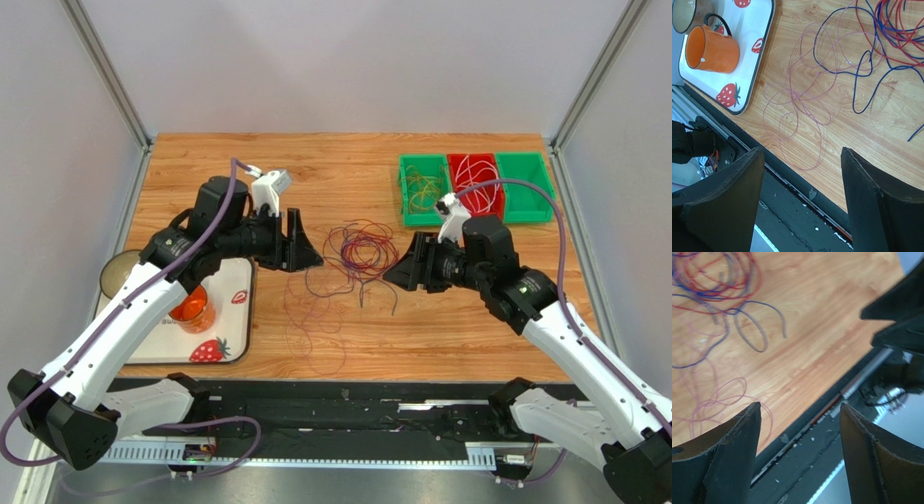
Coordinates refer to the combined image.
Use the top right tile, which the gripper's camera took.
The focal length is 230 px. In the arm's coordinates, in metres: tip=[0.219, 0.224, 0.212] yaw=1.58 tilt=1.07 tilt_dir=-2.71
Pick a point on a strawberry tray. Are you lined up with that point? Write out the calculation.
Strawberry tray: pixel (745, 31)
Where the gripper would land, going straight down: (891, 142)
Error right in the image ~ -0.306 m
Error up in the image ~ 0.240 m
Image right, in the arm's axes = (cos(yaw), sin(yaw)) = (cos(1.58), sin(1.58)) = (-0.009, 1.000)
Image up, in the arm's axes = (-sin(yaw), cos(yaw)) = (-1.000, -0.009)
Move = error right * image right + error up * image up = -0.306 * (-0.009, 1.000) + 0.240 * (-1.000, -0.009) = (-0.237, -0.308) m
New position = tip + move = (0.219, 0.224) + (-0.237, -0.308) = (-0.018, -0.084) m
Distance to move = sqrt((-0.237)**2 + (-0.308)**2) = 0.389 m
Lined up (within 0.02 m)? 0.389 >= 0.02, so no
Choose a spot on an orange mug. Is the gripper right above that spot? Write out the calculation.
Orange mug: pixel (712, 50)
Where the gripper would land, going straight down: (891, 142)
Error right in the image ~ -0.325 m
Error up in the image ~ 0.184 m
Image right, in the arm's axes = (cos(yaw), sin(yaw)) = (cos(1.58), sin(1.58)) = (-0.009, 1.000)
Image up, in the arm's axes = (-sin(yaw), cos(yaw)) = (-1.000, -0.009)
Move = error right * image right + error up * image up = -0.325 * (-0.009, 1.000) + 0.184 * (-1.000, -0.009) = (-0.181, -0.327) m
New position = tip + move = (0.219, 0.224) + (-0.181, -0.327) = (0.038, -0.103) m
Distance to move = sqrt((-0.181)**2 + (-0.327)**2) = 0.374 m
Lined up (within 0.02 m)? 0.374 >= 0.02, so no
